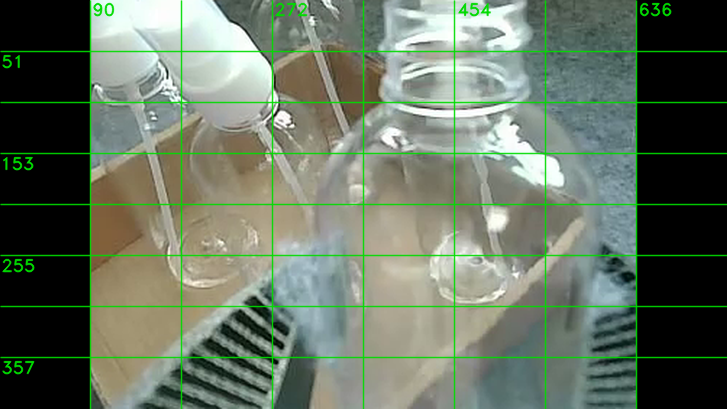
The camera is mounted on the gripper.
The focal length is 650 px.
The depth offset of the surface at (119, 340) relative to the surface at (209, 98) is 9 cm.
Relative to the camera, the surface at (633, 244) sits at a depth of 25 cm.
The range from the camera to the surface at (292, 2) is 22 cm.
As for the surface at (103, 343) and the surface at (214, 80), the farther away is the surface at (103, 343).
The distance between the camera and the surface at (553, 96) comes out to 31 cm.
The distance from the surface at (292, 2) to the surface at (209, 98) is 7 cm.
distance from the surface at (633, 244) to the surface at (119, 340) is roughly 20 cm
